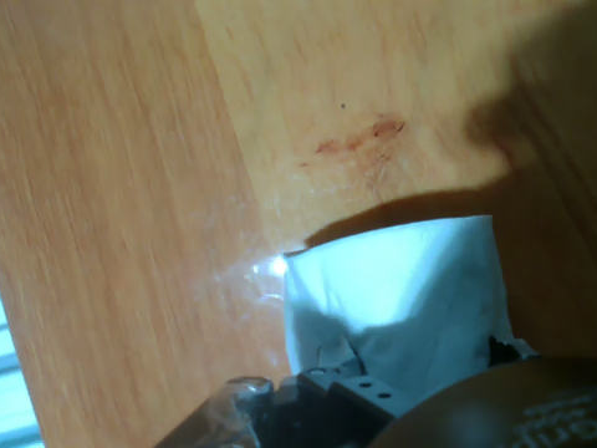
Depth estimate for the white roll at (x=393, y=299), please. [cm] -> Approximately 20.6 cm.
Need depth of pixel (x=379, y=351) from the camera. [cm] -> About 20.3 cm from the camera.
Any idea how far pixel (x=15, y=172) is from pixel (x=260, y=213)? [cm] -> Best guess: 14.9 cm.
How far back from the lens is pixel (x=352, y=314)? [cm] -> 20.8 cm, roughly.
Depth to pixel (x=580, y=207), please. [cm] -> Somewhere near 29.5 cm.
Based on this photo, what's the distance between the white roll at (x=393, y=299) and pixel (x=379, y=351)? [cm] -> It comes to 2.0 cm.
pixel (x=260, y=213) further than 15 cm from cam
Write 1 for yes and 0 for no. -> 1
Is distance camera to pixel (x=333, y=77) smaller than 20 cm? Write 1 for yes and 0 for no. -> 0
